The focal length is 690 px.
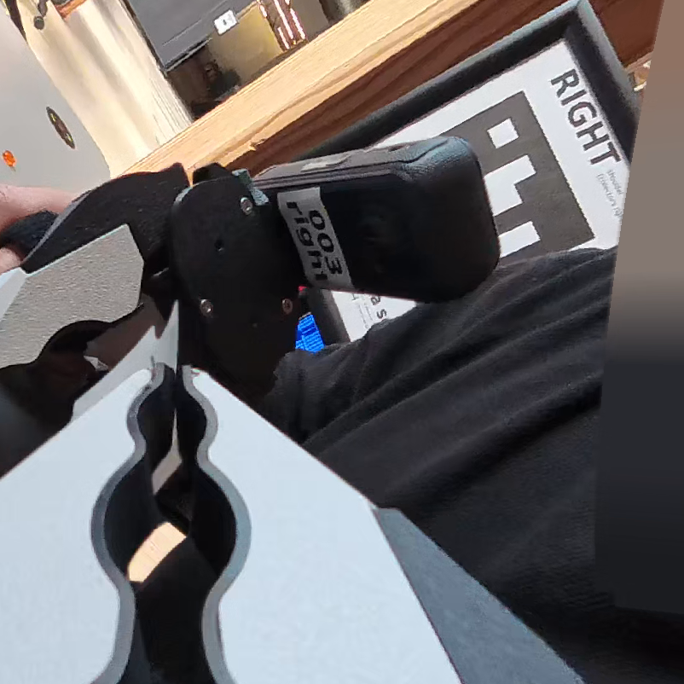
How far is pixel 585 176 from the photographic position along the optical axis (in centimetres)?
67.9

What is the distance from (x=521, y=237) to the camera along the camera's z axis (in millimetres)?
680

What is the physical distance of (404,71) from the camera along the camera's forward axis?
2.667 ft

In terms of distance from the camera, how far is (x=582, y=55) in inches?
27.47

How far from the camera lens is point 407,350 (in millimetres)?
432

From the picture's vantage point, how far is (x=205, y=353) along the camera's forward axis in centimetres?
23.9

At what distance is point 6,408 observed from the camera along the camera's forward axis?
0.246 meters

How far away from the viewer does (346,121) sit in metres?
0.823

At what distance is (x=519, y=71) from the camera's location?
2.326 feet
